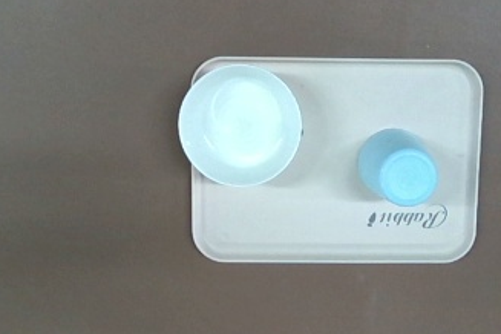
* **range to the flat beige plastic tray:** 0.650 metres
* **the round white bowl breadth:** 0.122 metres
* **camera range to the small light blue tapered cup:** 0.551 metres
